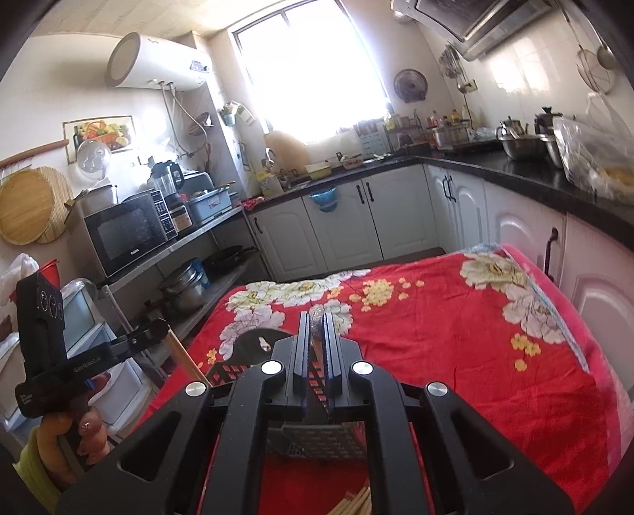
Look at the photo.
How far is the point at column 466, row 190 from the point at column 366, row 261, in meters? About 0.989 m, straight-line.
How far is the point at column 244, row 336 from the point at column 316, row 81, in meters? About 2.259 m, straight-line.
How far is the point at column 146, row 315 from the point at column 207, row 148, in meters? About 1.395 m, straight-line.
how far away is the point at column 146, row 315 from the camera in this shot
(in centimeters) Depth: 100.7 cm.
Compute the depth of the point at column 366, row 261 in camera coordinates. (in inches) That's 66.9 in.
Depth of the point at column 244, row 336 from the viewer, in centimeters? Approximately 23.0 cm.
